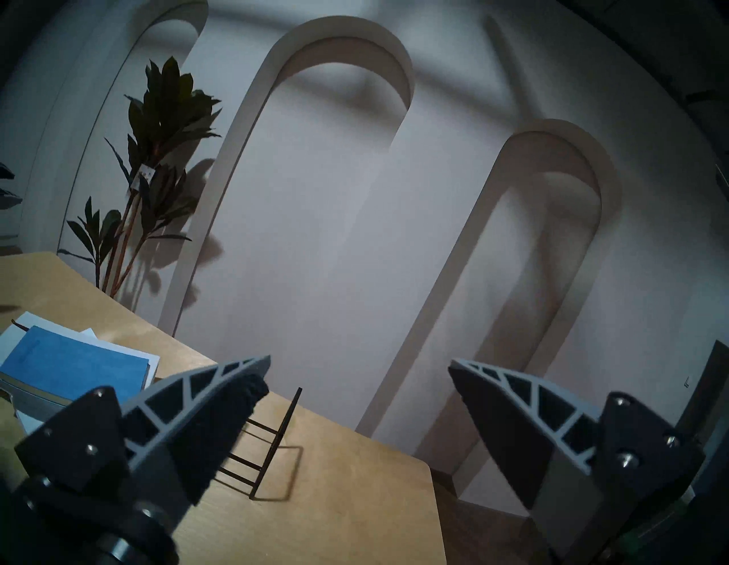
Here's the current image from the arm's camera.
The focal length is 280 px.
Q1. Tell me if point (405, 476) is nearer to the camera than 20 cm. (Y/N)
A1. N

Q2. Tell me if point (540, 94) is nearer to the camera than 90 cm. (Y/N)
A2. N

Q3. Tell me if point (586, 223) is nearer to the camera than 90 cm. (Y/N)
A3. N

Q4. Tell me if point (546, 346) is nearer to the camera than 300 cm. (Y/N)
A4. Y

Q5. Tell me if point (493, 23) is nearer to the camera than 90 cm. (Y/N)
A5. N

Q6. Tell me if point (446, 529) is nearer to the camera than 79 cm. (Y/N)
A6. N

